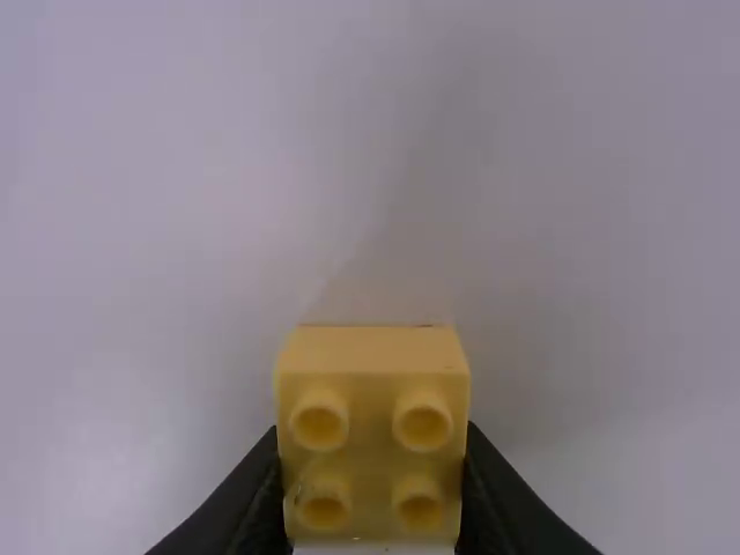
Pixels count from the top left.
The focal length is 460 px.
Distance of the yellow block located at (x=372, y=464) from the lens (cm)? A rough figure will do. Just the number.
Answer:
8
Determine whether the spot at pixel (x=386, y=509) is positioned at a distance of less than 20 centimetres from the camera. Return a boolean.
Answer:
true
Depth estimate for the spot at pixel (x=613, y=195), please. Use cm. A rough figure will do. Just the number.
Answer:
8
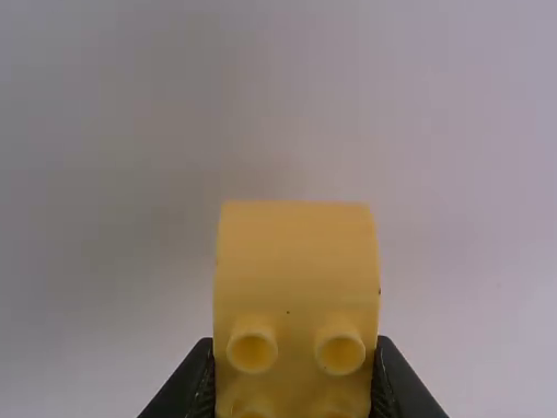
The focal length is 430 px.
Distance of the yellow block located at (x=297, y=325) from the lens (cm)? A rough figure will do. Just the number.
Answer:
8
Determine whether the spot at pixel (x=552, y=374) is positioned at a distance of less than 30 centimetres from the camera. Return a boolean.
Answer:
true
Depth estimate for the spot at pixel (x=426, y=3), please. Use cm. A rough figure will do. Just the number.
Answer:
12
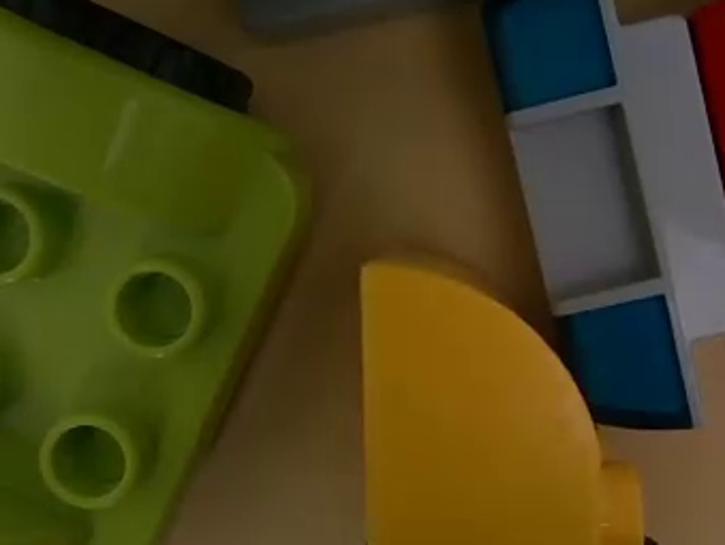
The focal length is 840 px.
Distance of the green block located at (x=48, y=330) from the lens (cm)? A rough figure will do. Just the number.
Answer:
8
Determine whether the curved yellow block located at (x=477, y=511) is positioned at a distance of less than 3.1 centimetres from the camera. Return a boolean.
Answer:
false
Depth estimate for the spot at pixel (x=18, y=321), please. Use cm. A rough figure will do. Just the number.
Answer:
9
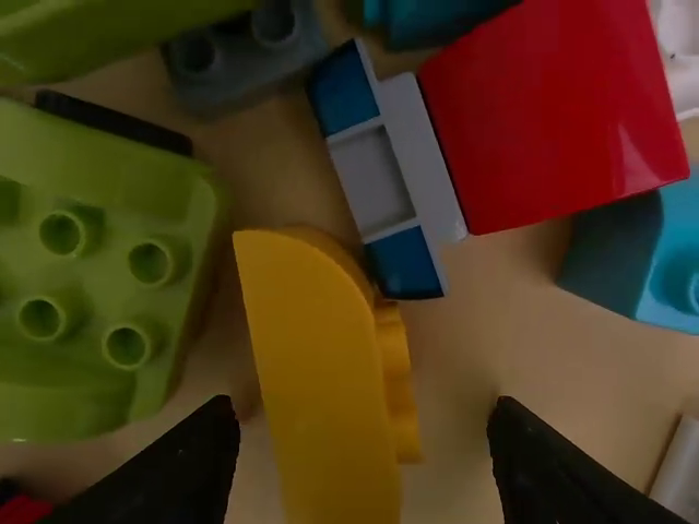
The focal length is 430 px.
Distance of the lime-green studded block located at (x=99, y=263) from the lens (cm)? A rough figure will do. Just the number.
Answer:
8
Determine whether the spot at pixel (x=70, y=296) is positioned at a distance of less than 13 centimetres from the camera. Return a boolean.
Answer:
true
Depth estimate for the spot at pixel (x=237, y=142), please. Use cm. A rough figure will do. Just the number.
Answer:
9
